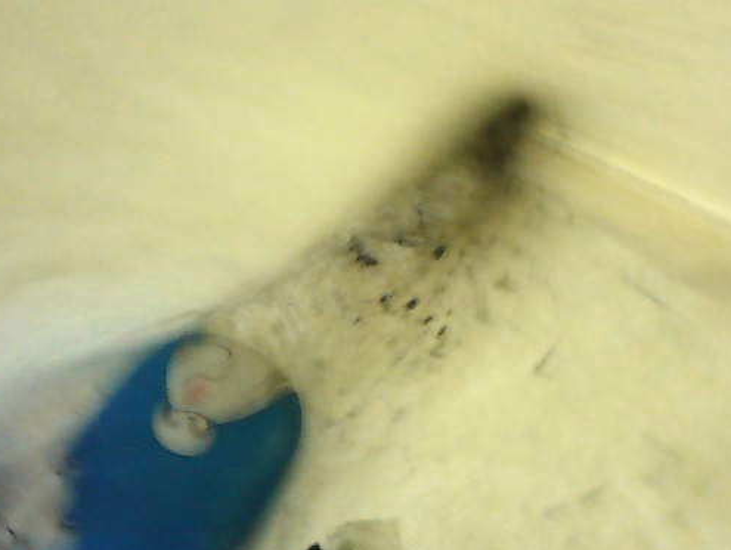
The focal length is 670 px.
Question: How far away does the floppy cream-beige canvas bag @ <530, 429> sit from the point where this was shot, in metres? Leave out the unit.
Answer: 0.243

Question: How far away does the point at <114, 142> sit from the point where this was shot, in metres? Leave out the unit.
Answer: 0.265

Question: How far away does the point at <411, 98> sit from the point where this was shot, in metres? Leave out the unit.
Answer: 0.285

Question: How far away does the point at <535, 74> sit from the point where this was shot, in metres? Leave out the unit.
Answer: 0.296

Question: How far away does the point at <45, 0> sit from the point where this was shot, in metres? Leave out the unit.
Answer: 0.276

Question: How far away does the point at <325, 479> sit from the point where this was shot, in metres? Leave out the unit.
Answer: 0.226

